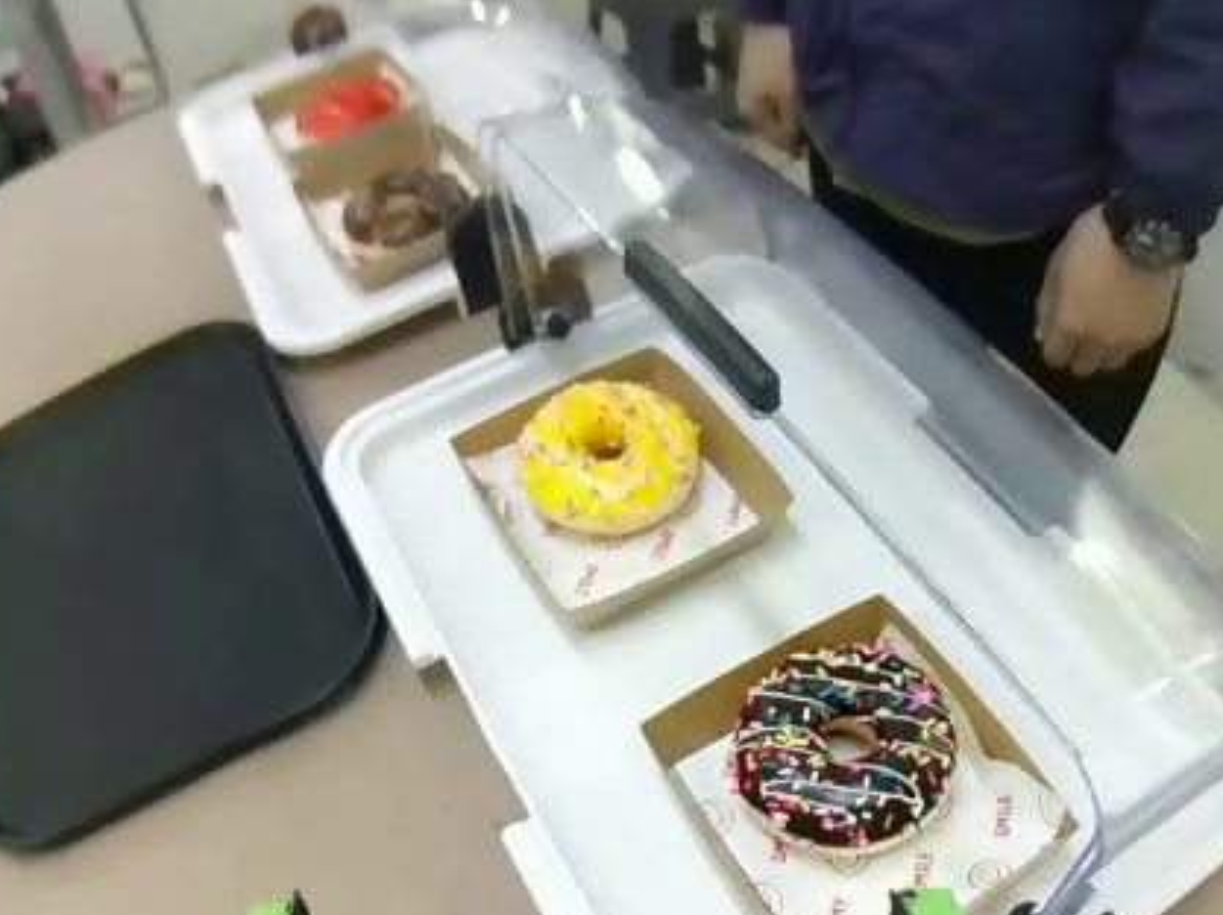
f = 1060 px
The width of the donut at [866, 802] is 93 millimeters.
